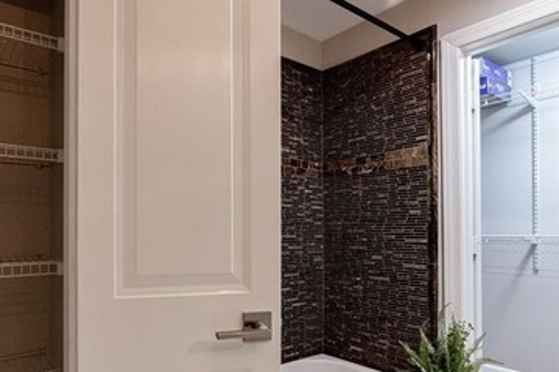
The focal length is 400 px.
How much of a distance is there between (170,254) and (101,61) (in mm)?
507

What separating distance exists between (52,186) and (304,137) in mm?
1711

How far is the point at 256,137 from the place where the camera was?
3.76 ft

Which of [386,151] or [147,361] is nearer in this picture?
[147,361]

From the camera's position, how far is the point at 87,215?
0.90m

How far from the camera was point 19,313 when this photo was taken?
1.33 m

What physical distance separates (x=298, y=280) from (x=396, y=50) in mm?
1493

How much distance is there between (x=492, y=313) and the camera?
11.0ft

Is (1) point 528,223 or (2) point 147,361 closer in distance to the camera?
(2) point 147,361

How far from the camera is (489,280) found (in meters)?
3.43

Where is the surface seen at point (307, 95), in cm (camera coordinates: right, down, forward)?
(15, -58, 280)

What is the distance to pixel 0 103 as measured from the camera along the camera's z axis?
54.4 inches

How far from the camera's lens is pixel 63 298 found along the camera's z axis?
1001 millimetres

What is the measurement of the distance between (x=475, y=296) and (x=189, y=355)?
182 centimetres

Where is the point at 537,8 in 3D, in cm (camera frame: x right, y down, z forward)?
(112, -77, 208)

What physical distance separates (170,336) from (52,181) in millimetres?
818

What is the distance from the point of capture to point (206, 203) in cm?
105

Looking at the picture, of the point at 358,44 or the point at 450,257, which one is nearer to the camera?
the point at 450,257

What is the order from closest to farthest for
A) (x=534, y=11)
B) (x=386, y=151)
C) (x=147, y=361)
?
(x=147, y=361)
(x=534, y=11)
(x=386, y=151)

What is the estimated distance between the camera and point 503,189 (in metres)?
3.46

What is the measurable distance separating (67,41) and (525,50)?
329 cm

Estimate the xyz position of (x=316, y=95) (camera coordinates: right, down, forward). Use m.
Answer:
(0.22, -0.59, 2.88)

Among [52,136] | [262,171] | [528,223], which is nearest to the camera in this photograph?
[262,171]
